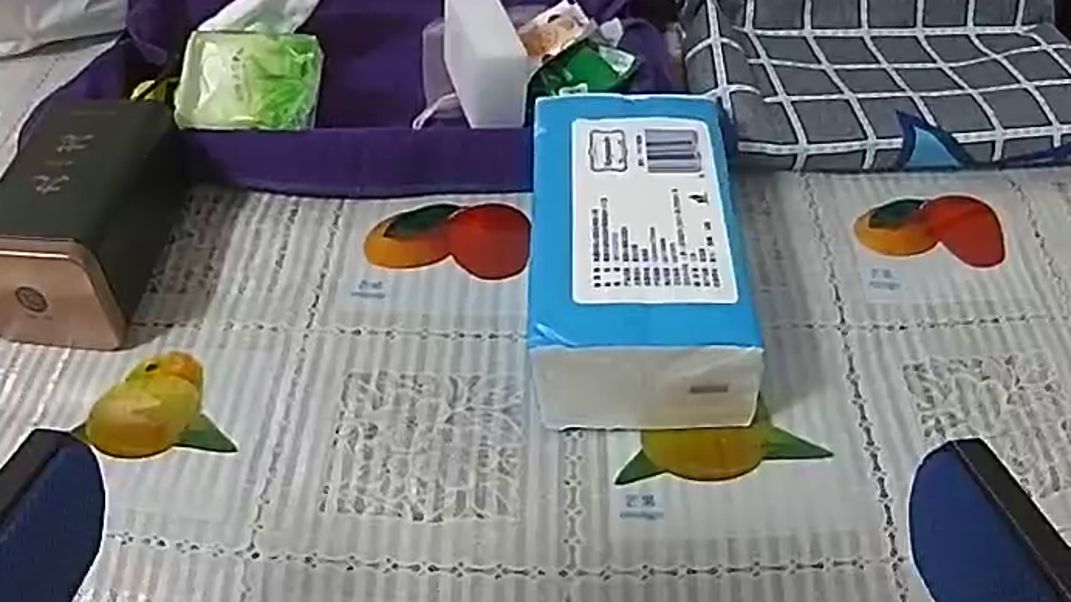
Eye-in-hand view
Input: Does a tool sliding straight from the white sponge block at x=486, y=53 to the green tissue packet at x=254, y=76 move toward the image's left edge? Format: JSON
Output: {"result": "yes"}
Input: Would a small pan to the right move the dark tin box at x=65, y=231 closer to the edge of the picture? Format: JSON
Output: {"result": "yes"}
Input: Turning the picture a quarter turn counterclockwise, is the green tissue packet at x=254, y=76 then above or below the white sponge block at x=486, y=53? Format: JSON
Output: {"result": "below"}
